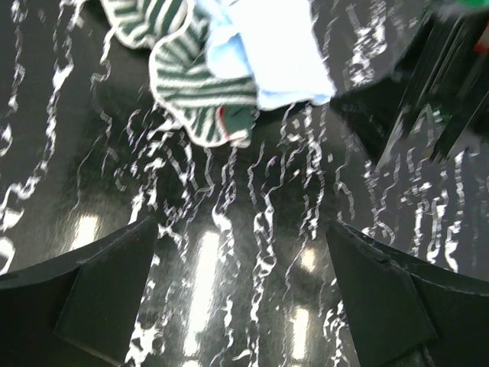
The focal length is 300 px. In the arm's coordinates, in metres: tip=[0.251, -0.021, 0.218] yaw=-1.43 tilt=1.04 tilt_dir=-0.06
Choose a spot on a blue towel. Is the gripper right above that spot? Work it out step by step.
Blue towel: at (262, 40)
Going straight down, the gripper lands at: (184, 226)
Gap right in the picture ≈ 0.064 m
Gap up in the picture ≈ 0.198 m
Picture right, in the arm's axes = (cos(yaw), sin(yaw)) = (cos(-1.43), sin(-1.43)) = (0.140, -0.990)
Picture up, in the arm's axes = (-sin(yaw), cos(yaw)) = (0.990, 0.140)
Move = gap right · picture right + gap up · picture up = 0.064 · (0.140, -0.990) + 0.198 · (0.990, 0.140) = (0.205, -0.036) m
New position = tip + move = (0.251, -0.021) + (0.205, -0.036) = (0.456, -0.057) m
Length of the move = √(0.205² + (-0.036)²) = 0.208 m
Lined up (within 0.02 m)? 0.208 ≥ 0.02, so no
